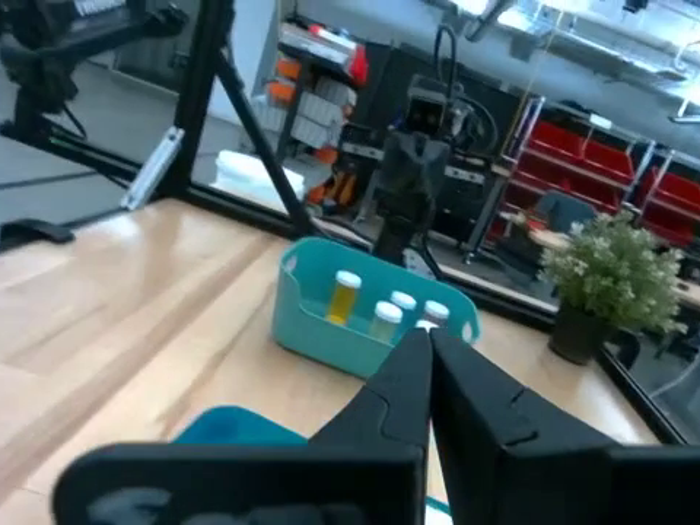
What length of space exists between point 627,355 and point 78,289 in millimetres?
782

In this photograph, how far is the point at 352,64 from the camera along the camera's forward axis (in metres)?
2.80

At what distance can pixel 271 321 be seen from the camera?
0.50 metres

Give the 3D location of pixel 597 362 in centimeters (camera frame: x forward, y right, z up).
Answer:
(70.6, 38.4, -15.5)

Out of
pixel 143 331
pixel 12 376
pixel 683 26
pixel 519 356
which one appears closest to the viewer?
pixel 12 376

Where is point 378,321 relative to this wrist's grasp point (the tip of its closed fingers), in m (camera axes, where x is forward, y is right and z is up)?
(0.350, 0.011, -0.038)

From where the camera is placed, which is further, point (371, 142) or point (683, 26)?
point (683, 26)

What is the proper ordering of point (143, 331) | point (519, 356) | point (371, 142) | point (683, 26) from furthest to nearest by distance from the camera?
point (683, 26), point (519, 356), point (371, 142), point (143, 331)

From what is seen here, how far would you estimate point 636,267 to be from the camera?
58.2 centimetres

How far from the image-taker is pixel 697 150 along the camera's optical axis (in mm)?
4229

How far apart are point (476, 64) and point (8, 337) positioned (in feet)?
16.07

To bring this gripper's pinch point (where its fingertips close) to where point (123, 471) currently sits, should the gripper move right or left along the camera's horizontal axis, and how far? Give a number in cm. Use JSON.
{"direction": "left", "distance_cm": 3.5}

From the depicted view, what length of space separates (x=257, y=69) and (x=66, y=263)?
440.3cm

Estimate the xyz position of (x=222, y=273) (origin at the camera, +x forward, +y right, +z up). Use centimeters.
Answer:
(56.7, -14.9, -1.3)

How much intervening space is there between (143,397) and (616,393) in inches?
23.21

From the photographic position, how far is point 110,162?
76.9 centimetres

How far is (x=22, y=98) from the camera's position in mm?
747

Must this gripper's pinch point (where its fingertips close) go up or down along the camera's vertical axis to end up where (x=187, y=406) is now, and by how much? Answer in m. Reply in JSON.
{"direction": "down", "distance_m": 0.084}

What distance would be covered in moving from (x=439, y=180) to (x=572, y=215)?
10.393 ft

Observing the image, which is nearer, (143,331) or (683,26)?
(143,331)

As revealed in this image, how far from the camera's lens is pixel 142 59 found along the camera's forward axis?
15.226 ft

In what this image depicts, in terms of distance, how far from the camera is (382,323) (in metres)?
0.46

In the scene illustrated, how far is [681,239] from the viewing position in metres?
4.13

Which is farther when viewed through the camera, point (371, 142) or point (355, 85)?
point (355, 85)

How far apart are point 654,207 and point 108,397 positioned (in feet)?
16.17

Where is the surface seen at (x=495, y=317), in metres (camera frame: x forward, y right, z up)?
(0.746, 0.234, -0.088)

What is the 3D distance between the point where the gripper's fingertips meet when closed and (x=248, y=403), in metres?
0.29
